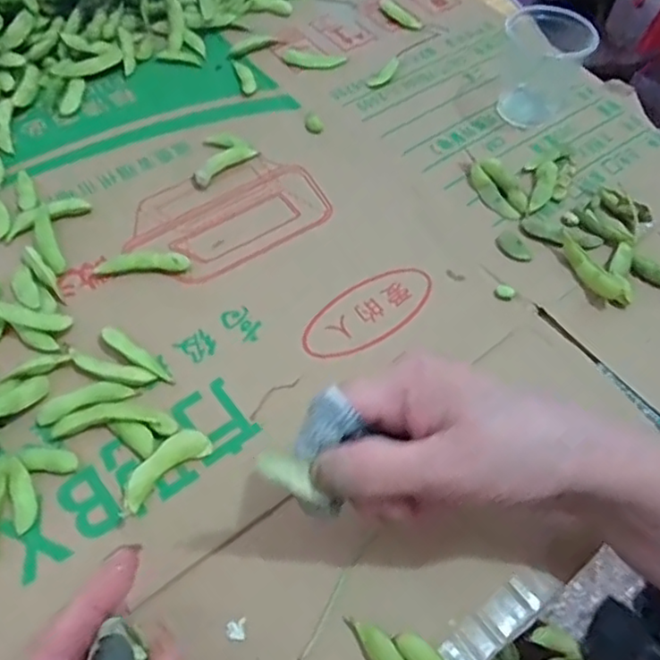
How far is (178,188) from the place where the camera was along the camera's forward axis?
1.451 feet

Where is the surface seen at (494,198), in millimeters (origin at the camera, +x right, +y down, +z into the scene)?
(114, -92, 446)

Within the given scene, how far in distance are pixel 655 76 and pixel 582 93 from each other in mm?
1401

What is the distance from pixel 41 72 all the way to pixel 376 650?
0.460 meters

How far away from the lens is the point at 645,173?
471 mm

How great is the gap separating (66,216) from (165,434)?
0.568 ft

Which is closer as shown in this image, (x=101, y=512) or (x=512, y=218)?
(x=101, y=512)

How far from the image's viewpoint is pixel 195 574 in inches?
11.90

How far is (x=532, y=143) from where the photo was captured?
486 millimetres

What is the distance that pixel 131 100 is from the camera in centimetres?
49.5

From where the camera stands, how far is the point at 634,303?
412 mm

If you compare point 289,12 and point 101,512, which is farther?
point 289,12

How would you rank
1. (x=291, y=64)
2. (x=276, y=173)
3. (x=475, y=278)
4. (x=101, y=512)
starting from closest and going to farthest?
(x=101, y=512) < (x=475, y=278) < (x=276, y=173) < (x=291, y=64)

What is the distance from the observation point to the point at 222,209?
1.437 ft

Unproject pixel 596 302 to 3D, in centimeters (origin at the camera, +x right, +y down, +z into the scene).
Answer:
(17.0, -1.7, 41.0)

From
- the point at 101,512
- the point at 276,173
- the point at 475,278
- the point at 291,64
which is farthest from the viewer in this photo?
the point at 291,64

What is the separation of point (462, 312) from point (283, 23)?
0.328 metres

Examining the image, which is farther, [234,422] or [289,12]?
[289,12]

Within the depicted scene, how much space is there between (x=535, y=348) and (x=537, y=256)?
2.72 inches

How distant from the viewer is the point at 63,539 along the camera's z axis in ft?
1.007

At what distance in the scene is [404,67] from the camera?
530mm

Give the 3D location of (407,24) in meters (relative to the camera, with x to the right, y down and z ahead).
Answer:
(0.068, -0.269, 0.564)

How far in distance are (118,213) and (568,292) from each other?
11.79 inches
